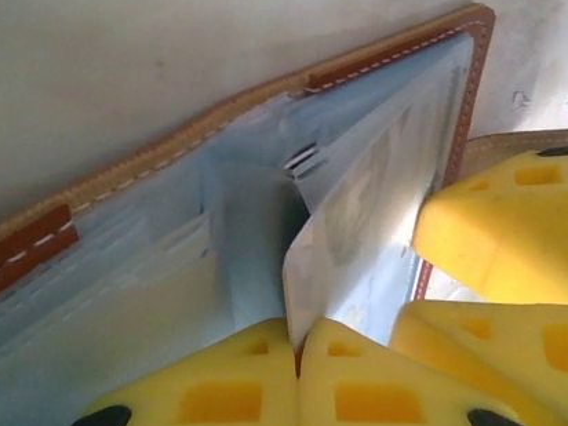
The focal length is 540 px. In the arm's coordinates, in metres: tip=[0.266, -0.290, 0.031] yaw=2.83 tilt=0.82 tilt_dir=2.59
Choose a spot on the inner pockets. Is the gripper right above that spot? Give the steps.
Inner pockets: at (126, 287)
Where the gripper would land: (257, 314)
Gap right in the image ≈ -0.020 m
Gap up in the image ≈ 0.021 m
Image right, in the arm's axes = (cos(yaw), sin(yaw)) = (cos(2.83), sin(2.83)) = (-0.952, 0.307)
Image up, in the arm's axes = (-sin(yaw), cos(yaw)) = (-0.307, -0.952)
Move = gap right · image right + gap up · image up = -0.020 · (-0.952, 0.307) + 0.021 · (-0.307, -0.952) = (0.013, -0.026) m
New position = tip + move = (0.266, -0.290) + (0.013, -0.026) = (0.279, -0.316) m
Distance to move = √(0.013² + (-0.026)²) = 0.029 m
Lined up (within 0.02 m)? 0.029 ≥ 0.02, so no
